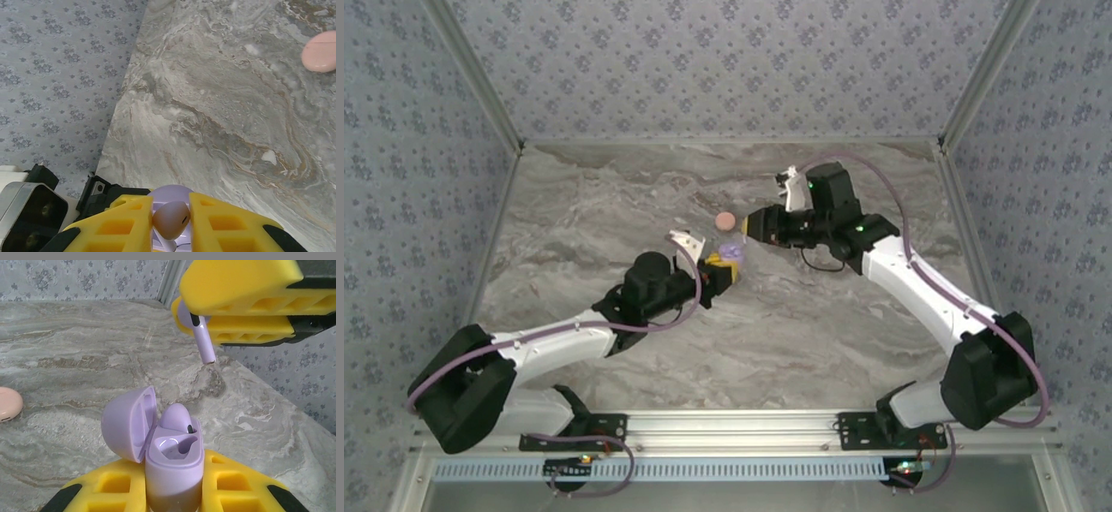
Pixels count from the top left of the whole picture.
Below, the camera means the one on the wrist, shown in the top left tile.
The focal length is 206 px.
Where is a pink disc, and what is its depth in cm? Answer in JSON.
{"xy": [321, 51], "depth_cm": 24.3}
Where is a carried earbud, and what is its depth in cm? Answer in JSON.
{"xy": [169, 216], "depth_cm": 8.5}
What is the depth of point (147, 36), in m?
0.614
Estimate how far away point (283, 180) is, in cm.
26.6
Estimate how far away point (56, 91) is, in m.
0.614
